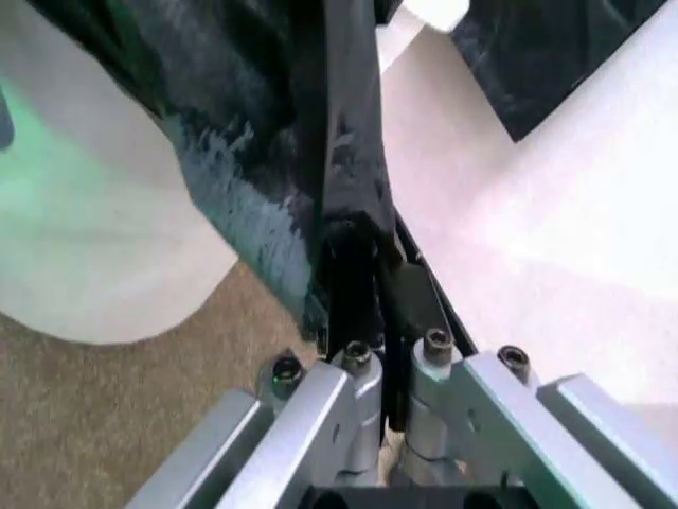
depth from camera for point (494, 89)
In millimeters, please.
398
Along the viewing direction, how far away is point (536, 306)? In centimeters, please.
47.2
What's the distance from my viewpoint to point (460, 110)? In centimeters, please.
43.7
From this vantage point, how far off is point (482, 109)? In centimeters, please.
42.4
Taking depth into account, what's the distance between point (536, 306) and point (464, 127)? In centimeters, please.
21.1
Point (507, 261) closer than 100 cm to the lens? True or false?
True.
